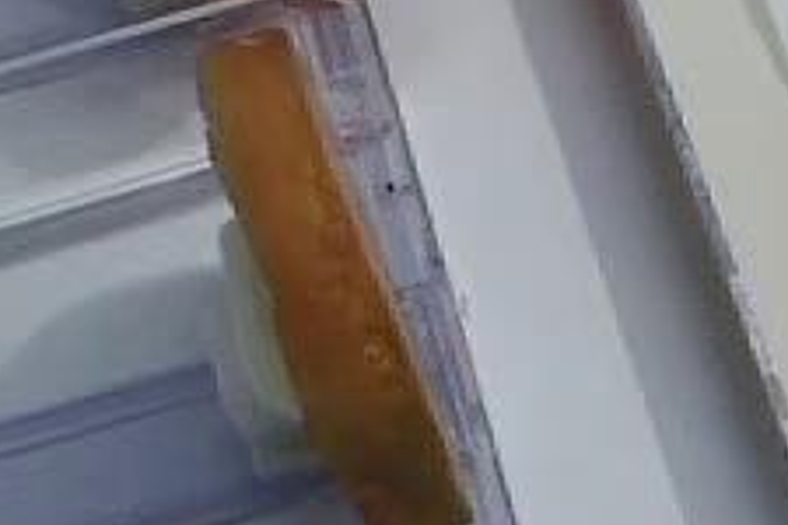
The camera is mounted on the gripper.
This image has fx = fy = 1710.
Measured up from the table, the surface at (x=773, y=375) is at 1.6cm.
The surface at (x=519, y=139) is 0.0cm above the table.
